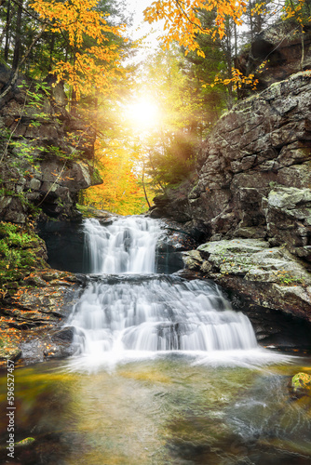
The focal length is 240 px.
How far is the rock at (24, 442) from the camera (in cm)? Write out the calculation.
Edges: (14, 445), (34, 438)
Actual span ~ 26.7 cm
Span in the image = sqrt((34 - 14)**2 + (445 - 438)**2) = 21 px
Depth = focal length * actual span / span in the image = 240 * 26.7 / 21 = 305.1 cm
